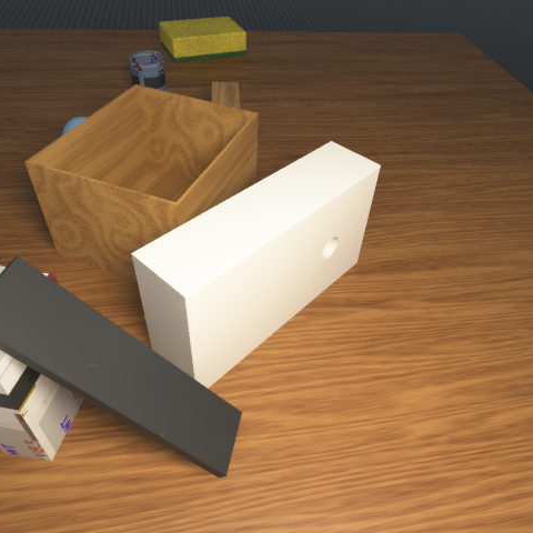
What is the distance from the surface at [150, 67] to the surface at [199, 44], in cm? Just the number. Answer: 15.5
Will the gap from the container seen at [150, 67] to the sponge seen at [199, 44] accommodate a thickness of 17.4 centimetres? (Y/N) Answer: N
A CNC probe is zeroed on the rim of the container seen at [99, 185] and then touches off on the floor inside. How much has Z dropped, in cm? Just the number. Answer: 8.9
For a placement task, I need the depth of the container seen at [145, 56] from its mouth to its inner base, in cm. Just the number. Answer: 4.9
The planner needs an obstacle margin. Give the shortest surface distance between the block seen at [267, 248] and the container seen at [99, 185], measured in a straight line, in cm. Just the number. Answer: 2.6
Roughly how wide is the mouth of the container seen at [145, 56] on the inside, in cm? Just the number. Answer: 3.6
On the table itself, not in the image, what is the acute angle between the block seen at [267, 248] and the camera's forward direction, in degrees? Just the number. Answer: 41
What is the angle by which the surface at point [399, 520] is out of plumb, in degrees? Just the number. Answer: 90
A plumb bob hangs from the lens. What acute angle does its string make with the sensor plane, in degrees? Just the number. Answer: 45
